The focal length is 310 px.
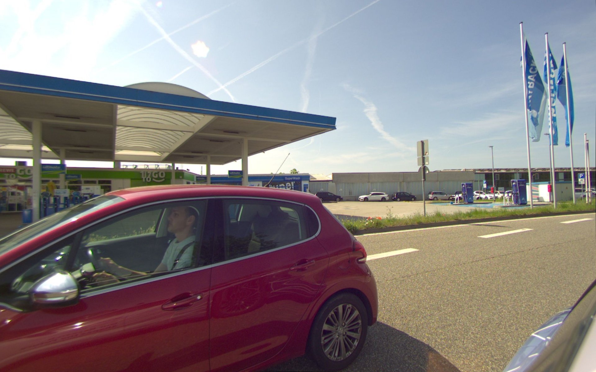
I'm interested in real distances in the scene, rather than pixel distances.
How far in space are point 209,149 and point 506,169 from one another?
53821 mm

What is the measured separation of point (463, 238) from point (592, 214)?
36.7 feet

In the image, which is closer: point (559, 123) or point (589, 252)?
point (589, 252)

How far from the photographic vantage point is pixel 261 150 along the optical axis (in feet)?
85.3

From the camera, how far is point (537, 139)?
688 inches

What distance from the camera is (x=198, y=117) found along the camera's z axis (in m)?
17.3

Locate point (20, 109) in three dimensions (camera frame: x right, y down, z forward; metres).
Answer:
(-11.64, -2.98, 13.11)

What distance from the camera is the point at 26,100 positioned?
1197 centimetres

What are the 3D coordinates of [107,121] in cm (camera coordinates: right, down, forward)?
(-930, -293, 1538)

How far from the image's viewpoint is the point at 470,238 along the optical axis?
327 inches

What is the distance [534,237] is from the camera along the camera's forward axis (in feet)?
27.4

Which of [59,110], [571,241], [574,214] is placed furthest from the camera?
[574,214]

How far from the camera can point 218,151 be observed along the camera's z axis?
25954mm

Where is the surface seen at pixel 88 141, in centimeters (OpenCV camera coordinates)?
(-1352, -262, 2023)

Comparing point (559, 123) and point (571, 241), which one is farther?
point (559, 123)

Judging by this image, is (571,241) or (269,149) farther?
(269,149)

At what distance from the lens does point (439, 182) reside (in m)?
51.9

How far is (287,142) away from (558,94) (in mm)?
17068

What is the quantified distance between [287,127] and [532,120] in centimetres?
1344

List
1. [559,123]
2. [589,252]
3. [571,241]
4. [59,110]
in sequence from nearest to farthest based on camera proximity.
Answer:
[589,252] → [571,241] → [59,110] → [559,123]

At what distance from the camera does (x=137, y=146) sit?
2898 centimetres

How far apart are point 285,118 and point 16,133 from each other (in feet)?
69.1

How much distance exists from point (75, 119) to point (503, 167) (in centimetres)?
6056
